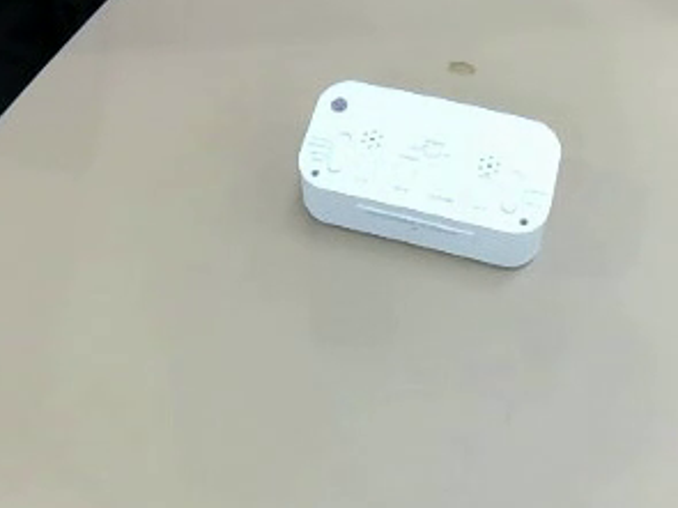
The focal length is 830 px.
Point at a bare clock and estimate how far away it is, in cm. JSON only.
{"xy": [428, 173], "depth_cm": 42.3}
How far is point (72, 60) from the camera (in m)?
0.541
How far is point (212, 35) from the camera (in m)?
0.530
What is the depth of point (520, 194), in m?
0.411
